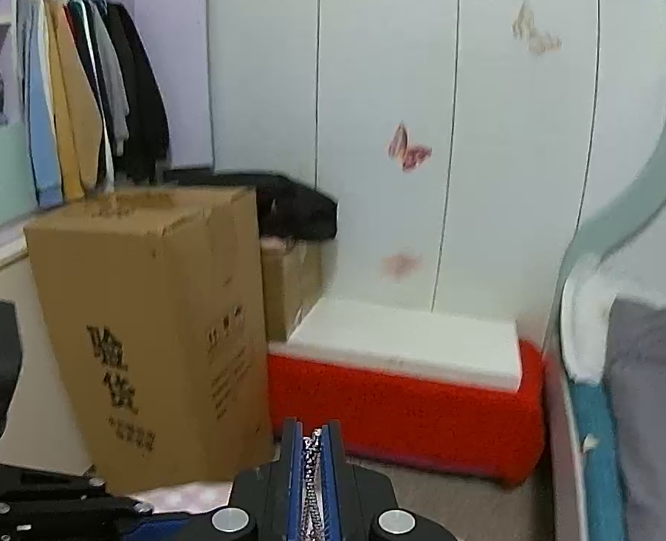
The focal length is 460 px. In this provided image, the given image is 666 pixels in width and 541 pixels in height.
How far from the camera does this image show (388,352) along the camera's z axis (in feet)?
3.826

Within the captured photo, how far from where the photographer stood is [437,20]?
108.9 centimetres

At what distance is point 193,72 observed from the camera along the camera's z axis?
126.5cm

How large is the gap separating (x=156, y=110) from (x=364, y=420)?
107.0 centimetres

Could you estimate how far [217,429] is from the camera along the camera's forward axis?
0.935 metres

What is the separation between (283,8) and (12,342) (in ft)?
4.467

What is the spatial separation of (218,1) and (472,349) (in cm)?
127.9

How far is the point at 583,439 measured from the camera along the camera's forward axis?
0.806 meters

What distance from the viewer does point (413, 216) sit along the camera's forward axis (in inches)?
51.72

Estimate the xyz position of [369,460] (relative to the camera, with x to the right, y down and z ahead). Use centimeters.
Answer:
(11.2, 55.4, 125.5)

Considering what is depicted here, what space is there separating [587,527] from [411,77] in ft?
3.743

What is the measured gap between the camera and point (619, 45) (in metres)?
0.947

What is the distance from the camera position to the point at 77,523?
13.8 cm

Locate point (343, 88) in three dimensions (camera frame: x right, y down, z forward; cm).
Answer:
(3.5, -52.2, 123.4)

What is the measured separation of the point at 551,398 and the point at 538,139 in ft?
2.285

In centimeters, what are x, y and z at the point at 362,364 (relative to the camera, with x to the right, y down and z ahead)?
(7.9, 24.2, 117.0)

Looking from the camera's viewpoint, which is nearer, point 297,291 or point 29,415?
point 29,415

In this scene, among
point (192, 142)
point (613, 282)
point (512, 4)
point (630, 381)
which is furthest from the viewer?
point (192, 142)

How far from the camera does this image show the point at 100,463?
42.60 inches

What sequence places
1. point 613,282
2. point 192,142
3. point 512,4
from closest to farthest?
point 512,4 → point 613,282 → point 192,142

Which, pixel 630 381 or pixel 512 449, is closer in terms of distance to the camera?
pixel 630 381

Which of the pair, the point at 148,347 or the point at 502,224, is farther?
the point at 502,224

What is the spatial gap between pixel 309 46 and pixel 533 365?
1111 millimetres
